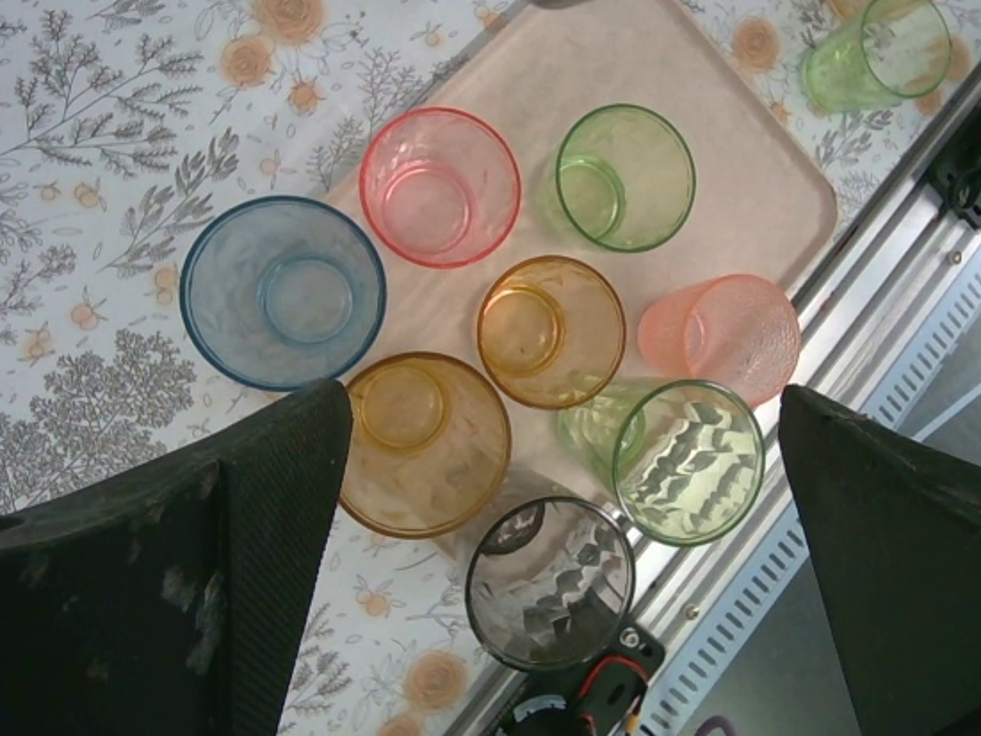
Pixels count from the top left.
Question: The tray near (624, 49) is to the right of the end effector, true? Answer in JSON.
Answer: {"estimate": true}

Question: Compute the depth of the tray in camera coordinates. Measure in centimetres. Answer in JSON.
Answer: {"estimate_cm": 48.4}

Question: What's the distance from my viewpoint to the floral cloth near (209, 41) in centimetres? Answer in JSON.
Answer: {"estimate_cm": 41.6}

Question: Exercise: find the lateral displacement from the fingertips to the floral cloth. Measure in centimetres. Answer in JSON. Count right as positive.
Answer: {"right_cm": -21.4}

